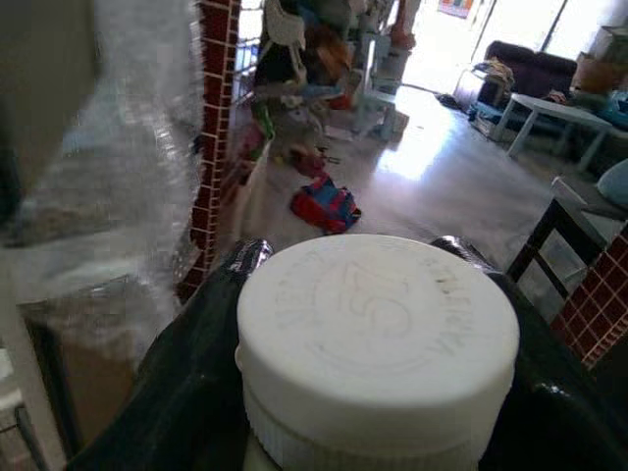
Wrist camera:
Q1. Pixel (276, 259) is how far from pixel (454, 299)?
a: 4cm
b: 3cm
A1. b

Q2. How far do you reckon pixel (232, 187) is from pixel (237, 15)?
a: 34cm
b: 11cm
c: 19cm
d: 6cm
A2. a

Q3. Checking: how far is pixel (237, 15) from my camera right now?
a: 56cm
b: 104cm
A3. a

